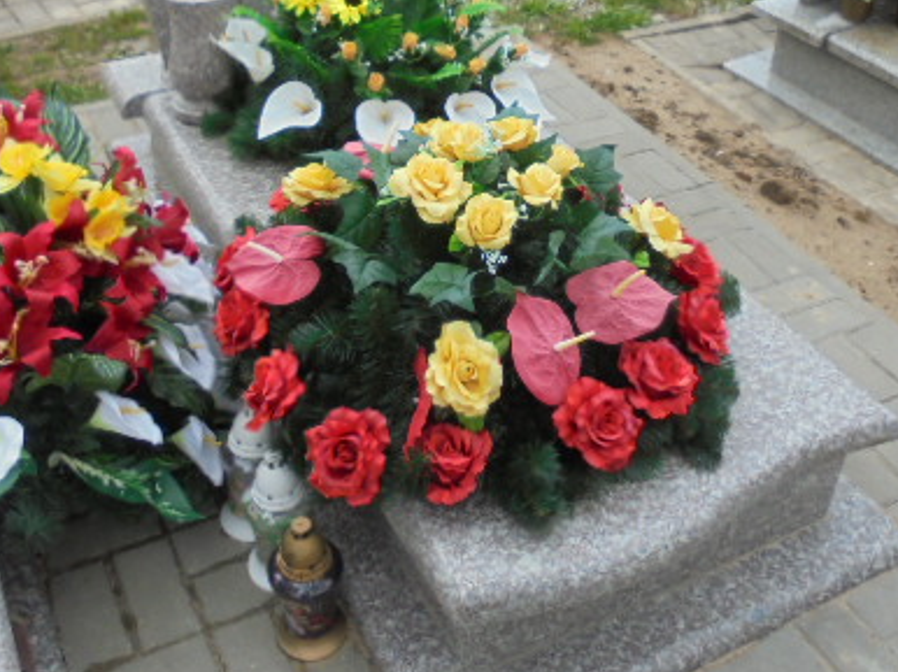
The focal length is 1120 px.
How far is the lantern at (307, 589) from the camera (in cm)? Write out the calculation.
Opposite edges: (300, 515), (312, 662)
True span ≈ 23.3 cm
Span in the image = √((312 − 300)² + (662 − 515)²) = 147 px
Distance = focal length × true span / span in the image = 1120 × 23.3 / 147 = 177.5 cm
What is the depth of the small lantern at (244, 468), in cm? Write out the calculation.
Opposite edges: (250, 411), (234, 541)
True span ≈ 22.2 cm
Span in the image = √((250 − 234)² + (541 − 411)²) = 131 px
Distance = focal length × true span / span in the image = 1120 × 22.2 / 131 = 189.8 cm
